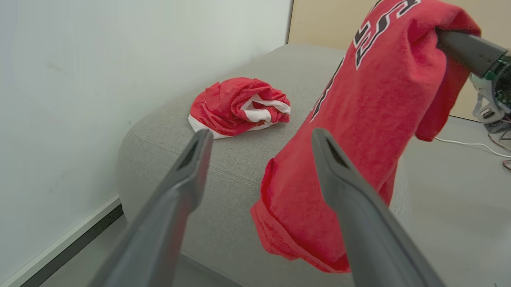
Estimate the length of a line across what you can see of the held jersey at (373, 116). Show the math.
Real size ≈ 28.1 cm
Endpoints: (283, 256), (447, 3)
Apparent size = √((447 − 283)² + (256 − 3)²) = 302 px
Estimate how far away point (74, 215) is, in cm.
56.7
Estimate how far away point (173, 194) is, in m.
0.07
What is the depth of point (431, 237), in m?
0.71
